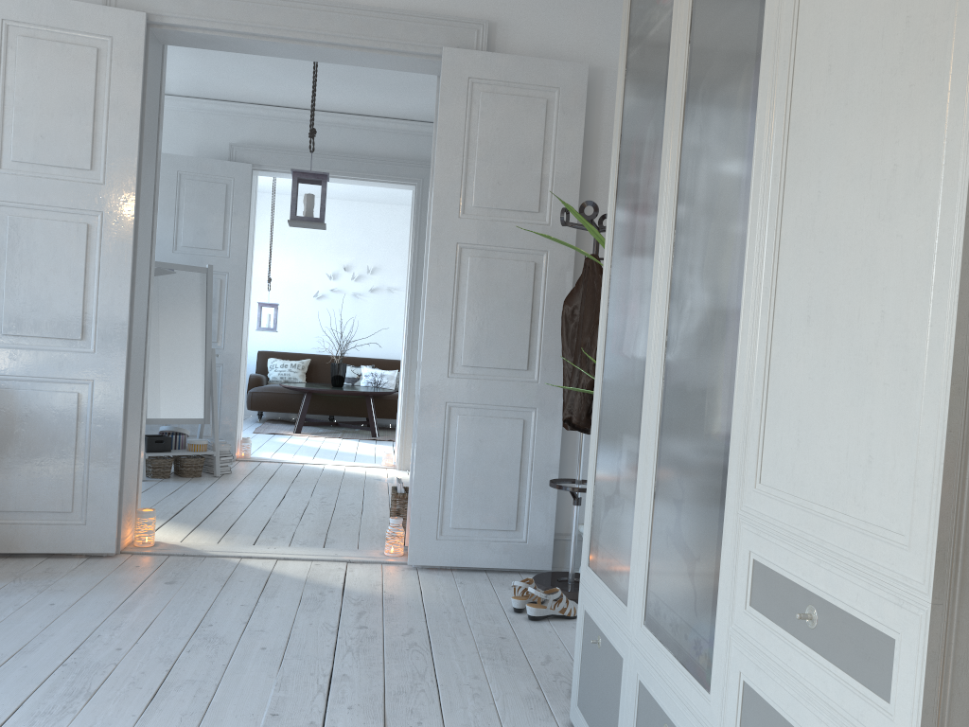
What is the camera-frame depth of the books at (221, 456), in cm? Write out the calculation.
Opposite edges: (204, 458), (234, 456)
Physical size across the view ≈ 21.6 cm
Apparent size = sqrt((234 - 204)^2 + (458 - 456)^2) = 30 px
Focal length ≈ 840 px
Depth = focal length * physical size / apparent size = 840 * 21.6 / 30 = 604.8 cm
